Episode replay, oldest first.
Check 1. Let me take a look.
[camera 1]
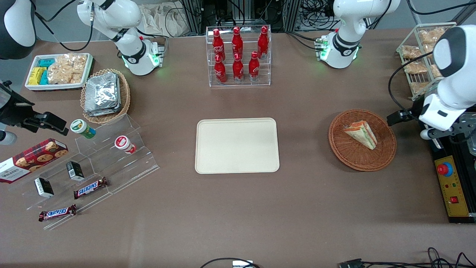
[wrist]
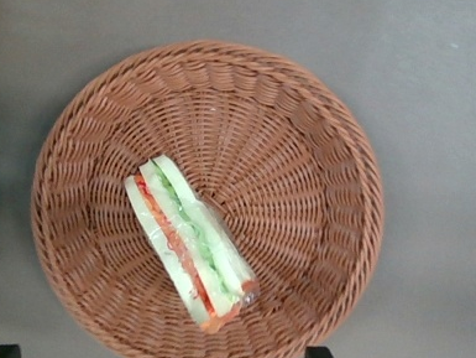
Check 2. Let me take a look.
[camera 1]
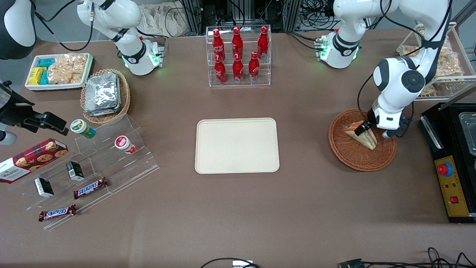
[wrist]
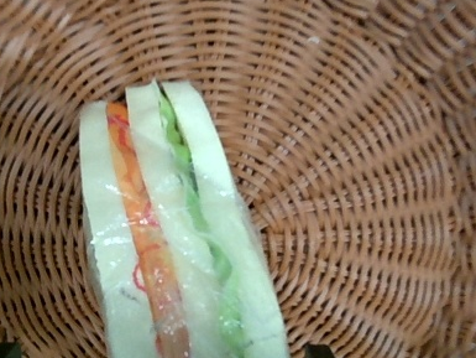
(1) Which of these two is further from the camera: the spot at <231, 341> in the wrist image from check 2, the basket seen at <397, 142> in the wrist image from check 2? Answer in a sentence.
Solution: My answer is the basket seen at <397, 142> in the wrist image from check 2.
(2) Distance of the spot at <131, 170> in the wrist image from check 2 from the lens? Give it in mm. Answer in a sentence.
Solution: The depth is 157 mm.
